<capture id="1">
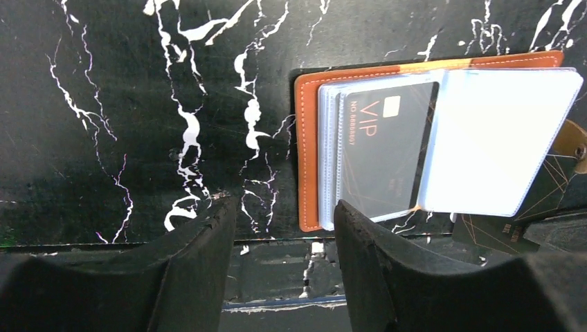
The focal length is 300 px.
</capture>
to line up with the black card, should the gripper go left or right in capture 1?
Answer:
Right
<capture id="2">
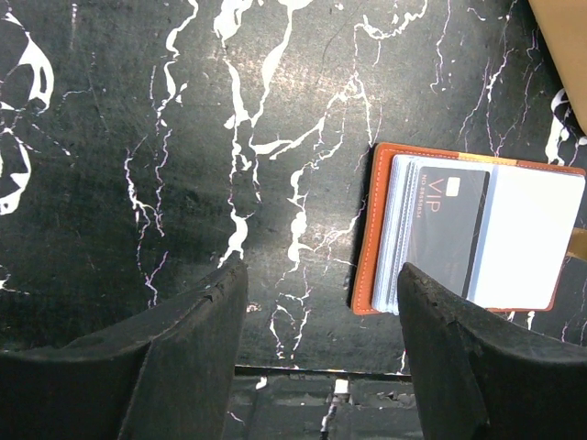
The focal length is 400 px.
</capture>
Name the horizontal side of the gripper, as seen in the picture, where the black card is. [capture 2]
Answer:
Right
